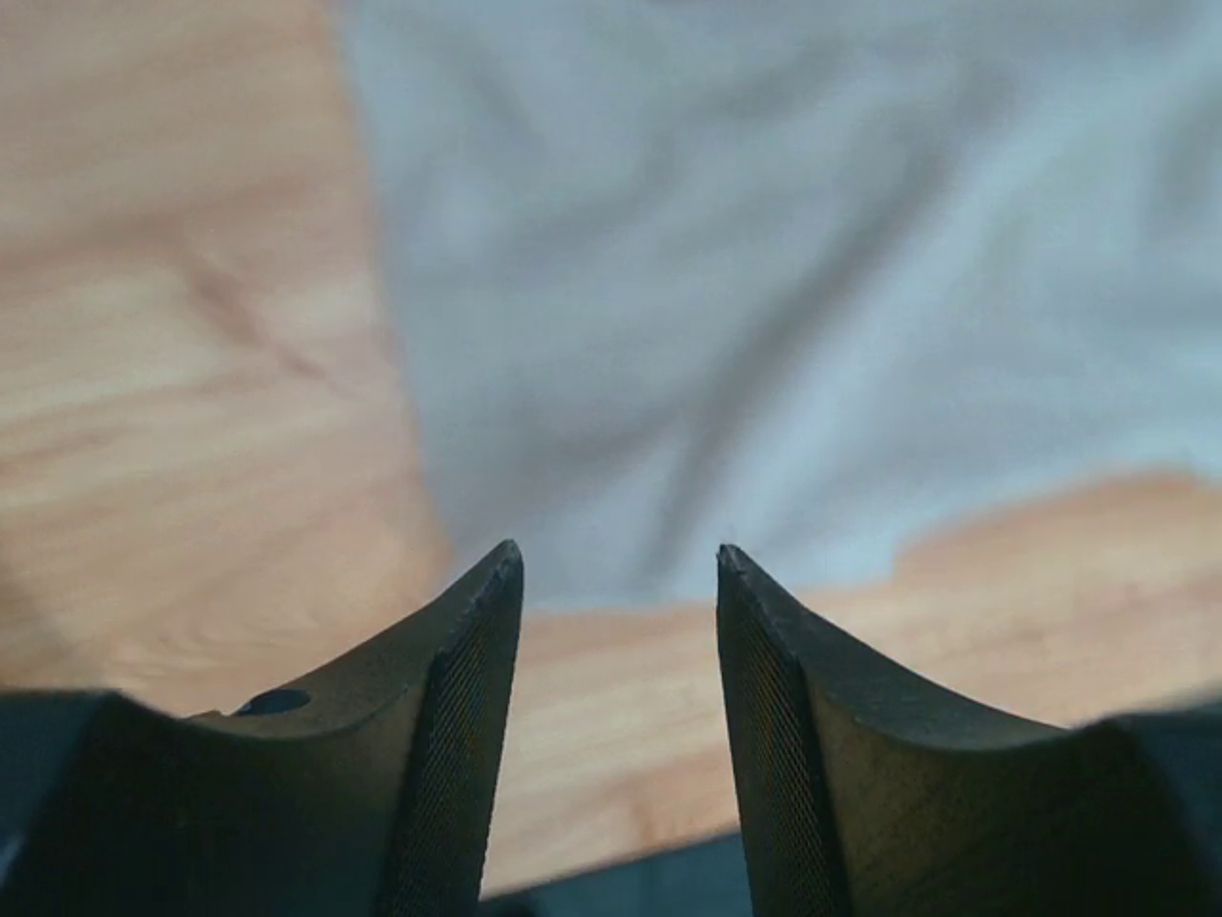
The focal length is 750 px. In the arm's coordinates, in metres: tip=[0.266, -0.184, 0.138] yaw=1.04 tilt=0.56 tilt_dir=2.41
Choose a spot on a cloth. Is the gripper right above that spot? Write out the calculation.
Cloth: at (808, 281)
Where the gripper would land: (579, 412)
Error right in the picture ≈ 0.081 m
Error up in the picture ≈ 0.045 m
Picture right, in the arm's axes = (cos(yaw), sin(yaw)) = (cos(1.04), sin(1.04)) = (0.506, 0.862)
Picture up, in the arm's axes = (-sin(yaw), cos(yaw)) = (-0.862, 0.506)
Move = error right × picture right + error up × picture up = 0.081 × (0.506, 0.862) + 0.045 × (-0.862, 0.506) = (0.002, 0.093) m
Goal = tip + move = (0.266, -0.184) + (0.002, 0.093) = (0.268, -0.091) m
Distance to move = √(0.002² + 0.093²) = 0.093 m
Lined up (within 0.02 m)? 0.093 ≥ 0.02, so no
